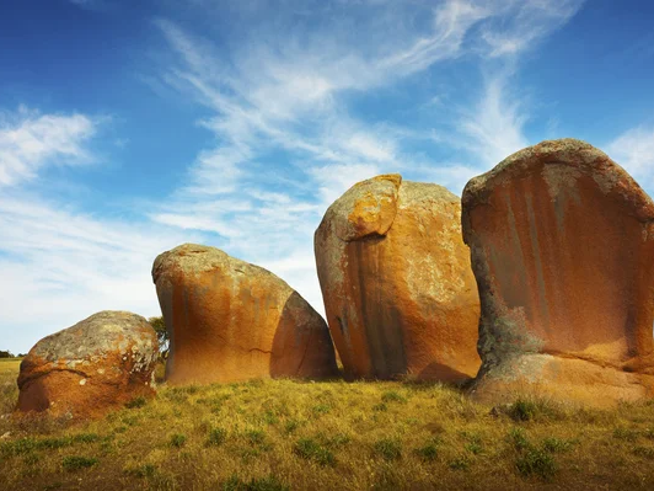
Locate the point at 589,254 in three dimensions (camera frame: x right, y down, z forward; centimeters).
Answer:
(495, 16, 848)

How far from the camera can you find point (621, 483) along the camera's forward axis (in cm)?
421

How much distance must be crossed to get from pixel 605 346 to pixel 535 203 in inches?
115

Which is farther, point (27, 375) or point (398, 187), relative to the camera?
point (398, 187)

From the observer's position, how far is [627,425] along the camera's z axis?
610 cm

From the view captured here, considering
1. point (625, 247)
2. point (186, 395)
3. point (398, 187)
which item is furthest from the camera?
point (398, 187)

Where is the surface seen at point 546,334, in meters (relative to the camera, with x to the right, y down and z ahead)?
(4.16, 1.68, 8.55)

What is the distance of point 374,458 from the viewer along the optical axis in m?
5.30

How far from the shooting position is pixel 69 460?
5.80 m

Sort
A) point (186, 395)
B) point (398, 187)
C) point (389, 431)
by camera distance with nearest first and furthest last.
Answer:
point (389, 431) < point (186, 395) < point (398, 187)

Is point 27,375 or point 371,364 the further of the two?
point 371,364

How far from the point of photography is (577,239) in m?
8.58

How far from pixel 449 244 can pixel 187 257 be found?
7968mm

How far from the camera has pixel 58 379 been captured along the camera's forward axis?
28.4 ft

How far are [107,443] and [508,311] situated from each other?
290 inches

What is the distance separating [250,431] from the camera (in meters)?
6.83

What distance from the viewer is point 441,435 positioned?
611 cm

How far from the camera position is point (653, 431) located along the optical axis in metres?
5.66

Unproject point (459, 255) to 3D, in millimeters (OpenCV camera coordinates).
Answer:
(3690, 276, 12658)

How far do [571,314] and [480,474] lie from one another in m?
5.06

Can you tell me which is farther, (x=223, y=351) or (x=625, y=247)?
(x=223, y=351)

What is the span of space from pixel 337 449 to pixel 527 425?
2715 millimetres

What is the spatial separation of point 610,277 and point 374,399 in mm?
5063
